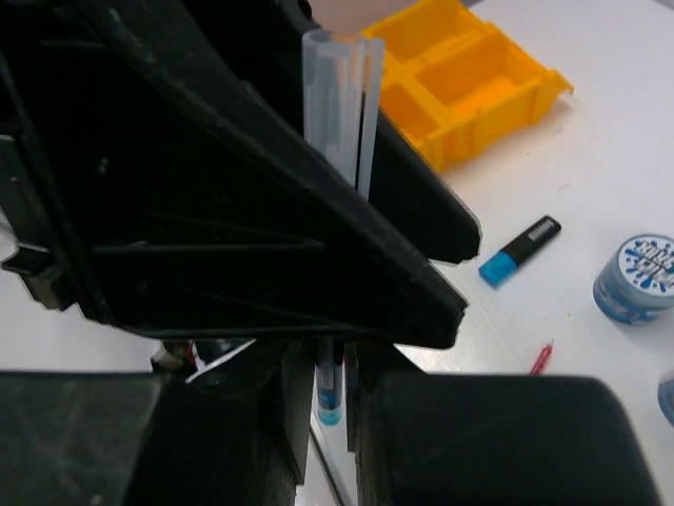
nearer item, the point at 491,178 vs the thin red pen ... The thin red pen.
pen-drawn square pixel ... Not found.
